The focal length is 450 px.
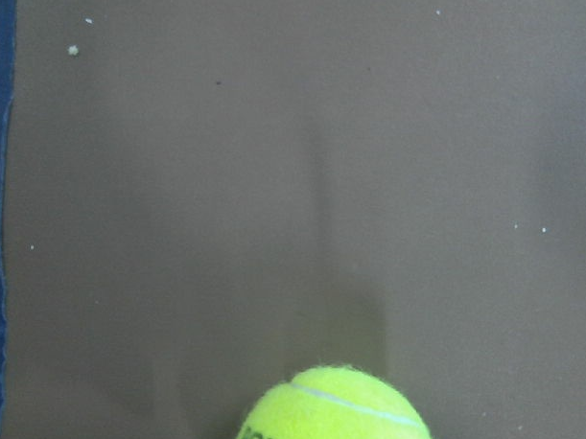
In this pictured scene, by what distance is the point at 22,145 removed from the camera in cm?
17.5

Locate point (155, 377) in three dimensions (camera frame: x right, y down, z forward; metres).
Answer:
(-0.055, 0.063, 0.177)

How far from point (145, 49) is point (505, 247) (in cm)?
16.4

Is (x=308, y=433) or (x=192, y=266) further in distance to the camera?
(x=192, y=266)

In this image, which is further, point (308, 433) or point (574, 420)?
point (574, 420)

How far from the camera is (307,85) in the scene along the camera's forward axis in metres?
0.177

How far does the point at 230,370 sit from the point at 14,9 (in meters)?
0.166

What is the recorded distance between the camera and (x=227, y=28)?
176 millimetres

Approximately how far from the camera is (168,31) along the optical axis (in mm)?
176

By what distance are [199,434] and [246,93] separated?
0.138 m

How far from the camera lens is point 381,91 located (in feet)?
0.582

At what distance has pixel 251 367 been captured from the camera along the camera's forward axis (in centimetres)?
17.8

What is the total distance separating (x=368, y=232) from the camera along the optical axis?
17.8 centimetres

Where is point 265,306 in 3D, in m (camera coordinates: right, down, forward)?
(-0.011, 0.035, 0.178)

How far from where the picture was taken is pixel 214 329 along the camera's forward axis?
177 millimetres

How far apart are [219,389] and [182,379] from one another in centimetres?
1.5

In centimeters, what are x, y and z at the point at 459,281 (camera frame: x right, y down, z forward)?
(6.7, 2.5, 17.9)

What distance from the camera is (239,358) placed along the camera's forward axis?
17.8 cm

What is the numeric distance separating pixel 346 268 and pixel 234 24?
0.350 feet

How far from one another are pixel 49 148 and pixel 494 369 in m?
0.199

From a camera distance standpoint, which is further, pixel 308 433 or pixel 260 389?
pixel 260 389
